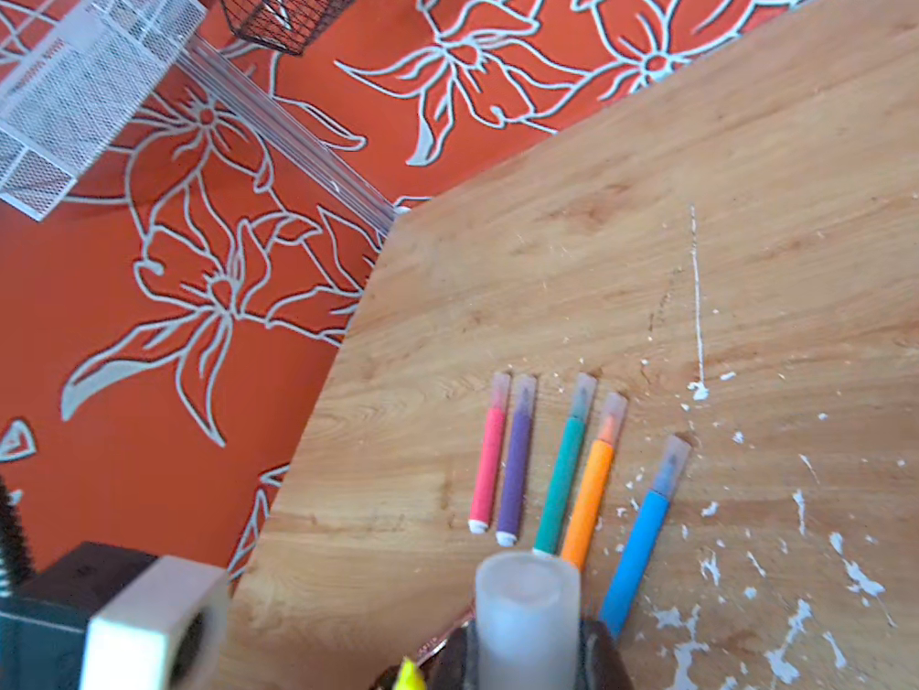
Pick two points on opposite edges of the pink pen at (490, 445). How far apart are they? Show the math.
Physical size ≈ 13.5 cm
Edge pixels: (478, 533), (502, 372)
Size in pixels = √((502 − 478)² + (533 − 372)²) = 163 px
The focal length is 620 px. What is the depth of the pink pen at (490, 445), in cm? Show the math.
Depth = focal length × physical size ÷ size in pixels = 620 × 13.5 ÷ 163 = 51.3 cm
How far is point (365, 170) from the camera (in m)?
0.943
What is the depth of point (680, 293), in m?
0.473
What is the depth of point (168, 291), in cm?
75.2
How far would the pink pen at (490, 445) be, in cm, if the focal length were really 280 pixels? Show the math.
Depth = focal length × physical size ÷ size in pixels = 280 × 13.5 ÷ 163 = 23.2 cm
